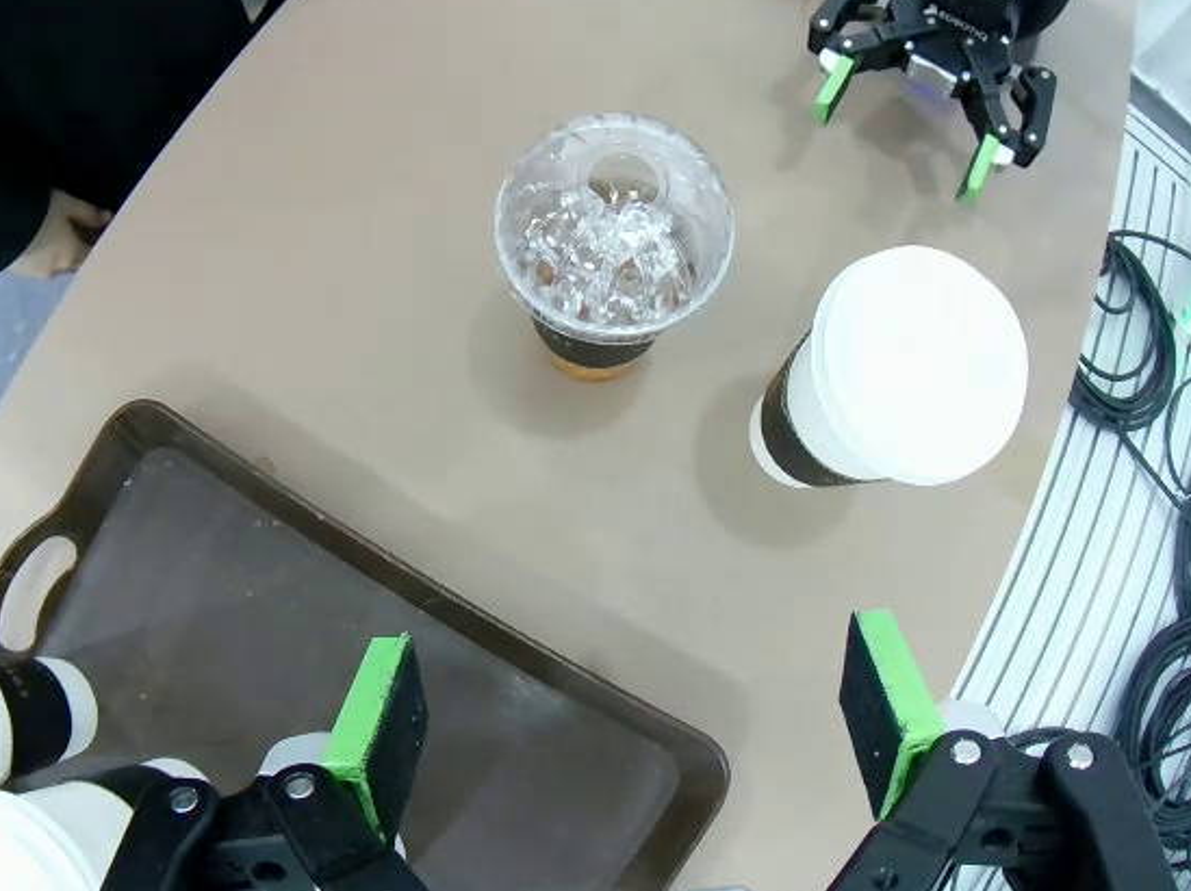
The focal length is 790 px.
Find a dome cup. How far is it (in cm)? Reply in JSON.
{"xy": [615, 248], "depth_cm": 26.7}
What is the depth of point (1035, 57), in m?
0.47
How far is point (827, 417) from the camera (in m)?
0.27
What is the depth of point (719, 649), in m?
0.40
